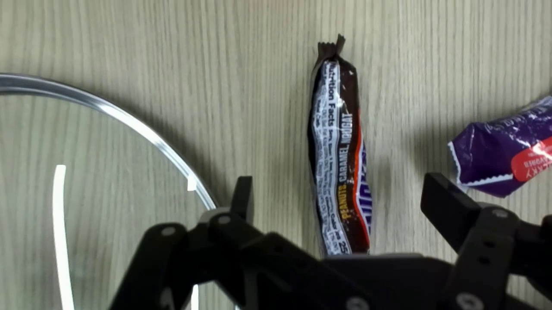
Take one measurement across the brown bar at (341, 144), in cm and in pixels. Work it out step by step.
True size: about 3.1 cm
Edge pixels: (308, 148), (364, 142)
Apparent size = sqrt((364 - 308)^2 + (148 - 142)^2) = 56 px
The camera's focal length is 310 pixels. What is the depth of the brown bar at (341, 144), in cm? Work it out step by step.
Distance = focal length * true size / apparent size = 310 * 3.1 / 56 = 17.2 cm
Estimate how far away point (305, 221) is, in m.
0.193
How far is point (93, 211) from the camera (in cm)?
19.4
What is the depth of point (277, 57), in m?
0.187
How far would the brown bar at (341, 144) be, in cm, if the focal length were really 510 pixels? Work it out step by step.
Distance = focal length * true size / apparent size = 510 * 3.1 / 56 = 28.2 cm
